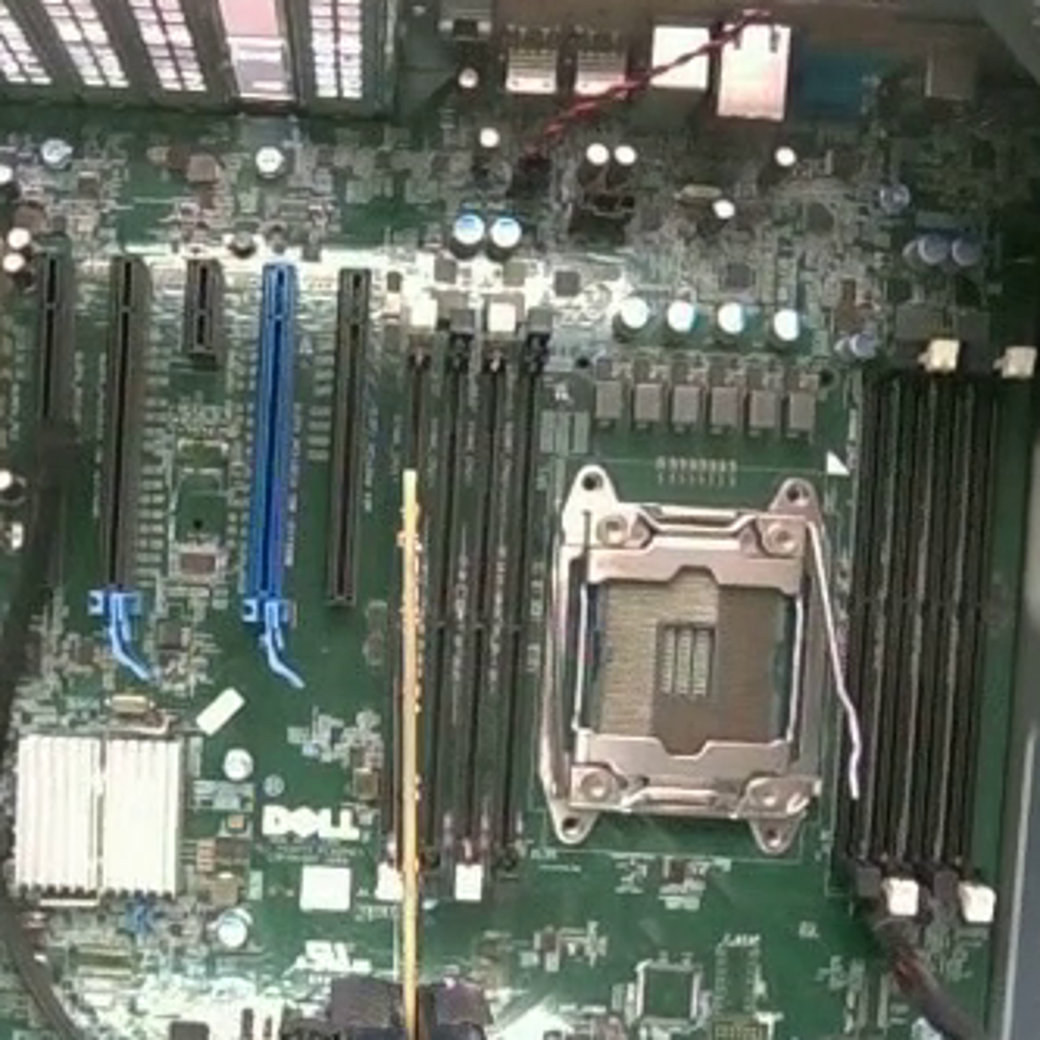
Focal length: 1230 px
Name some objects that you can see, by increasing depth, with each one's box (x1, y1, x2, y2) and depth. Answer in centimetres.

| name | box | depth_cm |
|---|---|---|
| blue expansion slot | [244, 262, 303, 687] | 32.6 |
| black memory slot | [34, 253, 75, 422] | 32.8 |
| black memory slot | [100, 256, 153, 587] | 33.0 |
| black memory slot | [181, 259, 225, 365] | 33.1 |
| black memory slot | [328, 269, 372, 606] | 33.1 |
| black memory slot | [843, 375, 903, 862] | 33.1 |
| black memory slot | [384, 340, 431, 856] | 33.2 |
| black memory slot | [899, 381, 962, 868] | 33.3 |
| black memory slot | [946, 384, 1009, 874] | 33.3 |
| black memory slot | [422, 312, 475, 859] | 33.5 |
| black memory slot | [928, 384, 990, 868] | 33.6 |
| black memory slot | [453, 344, 512, 859] | 33.6 |

